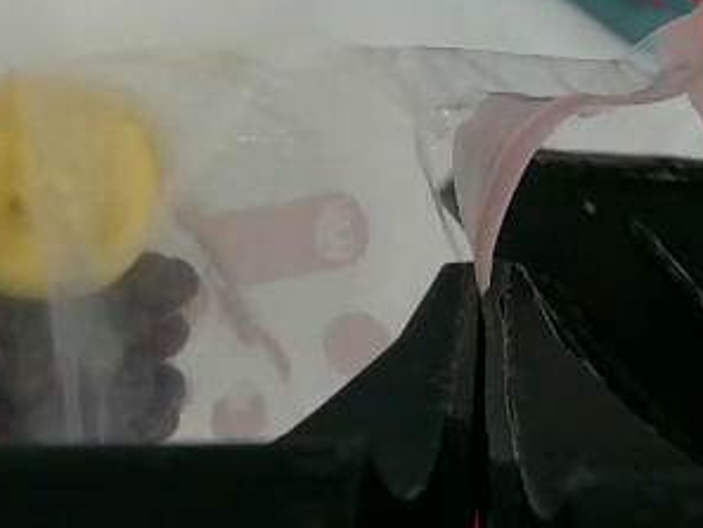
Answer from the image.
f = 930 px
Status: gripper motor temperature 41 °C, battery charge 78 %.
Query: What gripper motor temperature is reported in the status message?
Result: The reported gripper motor temperature is 41 °C.
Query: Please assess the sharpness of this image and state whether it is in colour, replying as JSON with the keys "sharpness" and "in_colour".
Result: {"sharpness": "soft", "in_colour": true}
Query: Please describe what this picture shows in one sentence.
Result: A black gripper holds the pink edge of a translucent plastic bag with pink printed shapes, and a round yellow item and a cluster of dark purple, grape-like items are visible at the left.
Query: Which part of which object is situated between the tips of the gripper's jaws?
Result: The pink edge strip of the plastic bag is between the tips of the jaws.
Query: Say how far the grapes at (65, 372) is from the lemon at (46, 181). [cm]
Result: 8.1
